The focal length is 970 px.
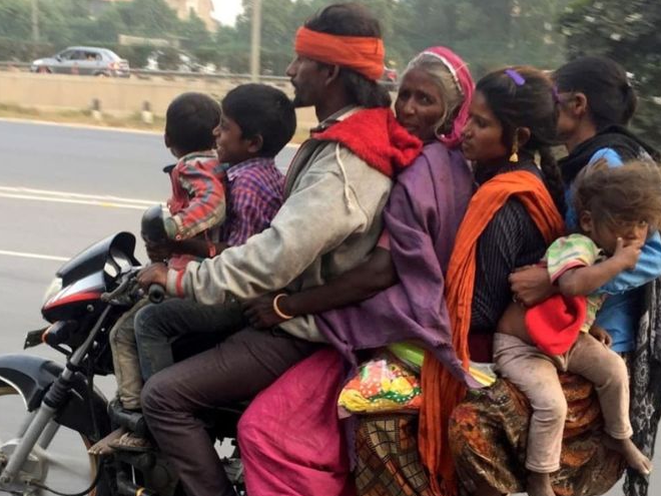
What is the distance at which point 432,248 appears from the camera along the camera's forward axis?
7.94 feet

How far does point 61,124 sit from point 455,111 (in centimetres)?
1939

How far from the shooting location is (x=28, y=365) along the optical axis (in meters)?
3.08

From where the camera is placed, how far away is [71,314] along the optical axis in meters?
2.90

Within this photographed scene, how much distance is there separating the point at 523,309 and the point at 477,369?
199 millimetres

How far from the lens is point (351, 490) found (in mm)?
2653

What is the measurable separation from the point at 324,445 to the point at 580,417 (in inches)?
26.6

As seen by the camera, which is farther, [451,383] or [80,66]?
[80,66]

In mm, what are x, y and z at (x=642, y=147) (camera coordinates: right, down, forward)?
(830, -266, 2605)

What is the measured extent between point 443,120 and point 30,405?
156cm

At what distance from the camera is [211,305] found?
2508 millimetres

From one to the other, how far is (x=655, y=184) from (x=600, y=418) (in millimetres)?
667

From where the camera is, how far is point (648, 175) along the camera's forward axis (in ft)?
7.60

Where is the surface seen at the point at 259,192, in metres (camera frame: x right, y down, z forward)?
(-0.19, -0.15, 2.64)

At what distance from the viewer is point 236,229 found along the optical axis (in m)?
2.66

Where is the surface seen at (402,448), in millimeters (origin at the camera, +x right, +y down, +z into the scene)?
(187, 522, 2523)

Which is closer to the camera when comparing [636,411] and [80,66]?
[636,411]

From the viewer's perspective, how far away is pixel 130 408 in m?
2.79

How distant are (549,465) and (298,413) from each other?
2.17ft

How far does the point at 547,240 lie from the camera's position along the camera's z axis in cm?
243
